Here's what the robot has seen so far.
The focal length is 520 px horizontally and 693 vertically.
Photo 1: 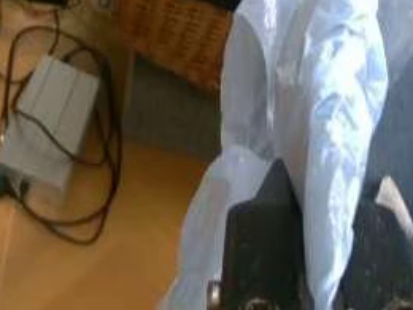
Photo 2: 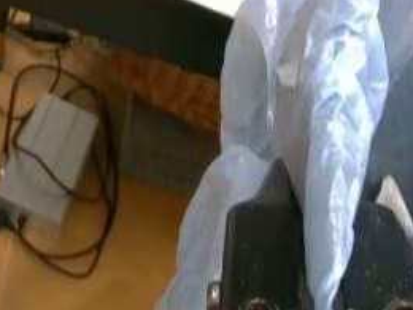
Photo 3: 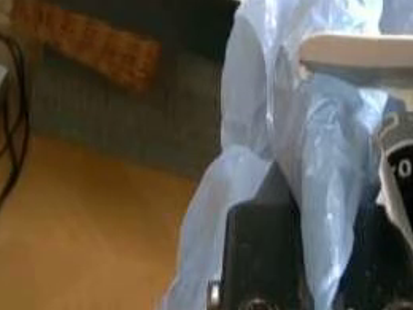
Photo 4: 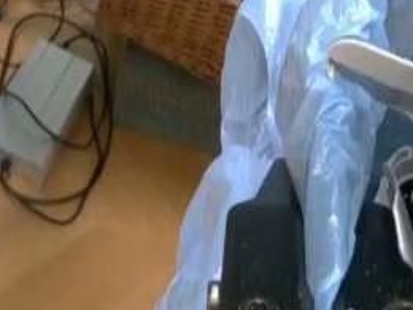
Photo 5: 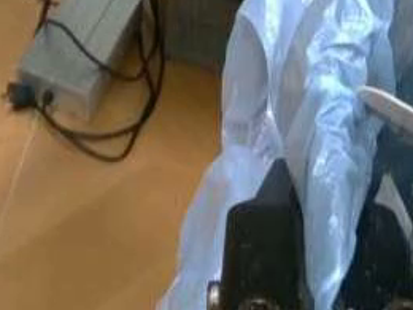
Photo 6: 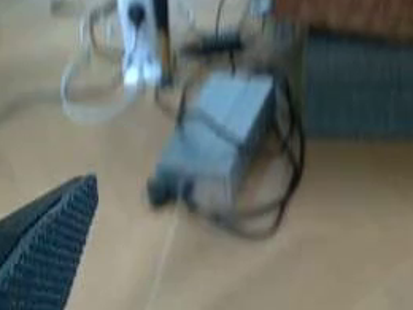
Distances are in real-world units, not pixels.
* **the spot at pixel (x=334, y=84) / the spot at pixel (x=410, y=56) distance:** 13 centimetres.
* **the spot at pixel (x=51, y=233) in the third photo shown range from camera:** 104 centimetres.
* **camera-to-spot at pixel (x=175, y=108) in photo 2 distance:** 117 centimetres.
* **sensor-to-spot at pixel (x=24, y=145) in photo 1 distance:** 103 centimetres.
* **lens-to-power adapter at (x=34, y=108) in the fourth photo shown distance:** 107 centimetres.
